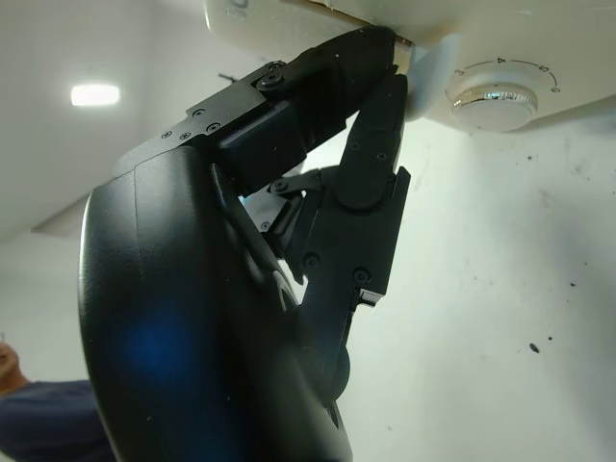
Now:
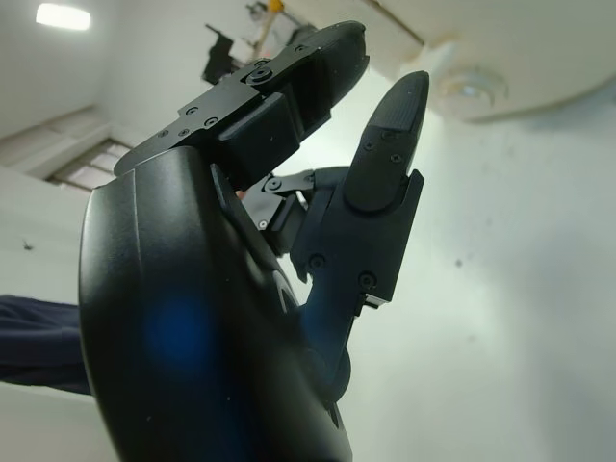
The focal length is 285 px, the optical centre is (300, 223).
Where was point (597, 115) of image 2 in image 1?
out of view
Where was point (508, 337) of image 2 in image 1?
out of view
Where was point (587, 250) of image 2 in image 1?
out of view
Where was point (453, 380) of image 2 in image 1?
out of view
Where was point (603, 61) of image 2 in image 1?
out of view
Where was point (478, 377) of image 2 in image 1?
out of view
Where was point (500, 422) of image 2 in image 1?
out of view
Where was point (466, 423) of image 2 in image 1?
out of view
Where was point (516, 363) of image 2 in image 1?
out of view
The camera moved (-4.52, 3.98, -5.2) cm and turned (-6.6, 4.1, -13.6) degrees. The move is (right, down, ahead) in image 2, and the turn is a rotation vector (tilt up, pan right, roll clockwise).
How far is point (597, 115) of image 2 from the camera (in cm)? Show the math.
Match in image 1: out of view, so can't triangulate
Depth ≈ 12.2 cm
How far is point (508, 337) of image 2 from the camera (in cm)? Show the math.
Match in image 1: out of view, so can't triangulate
Depth ≈ 13.0 cm
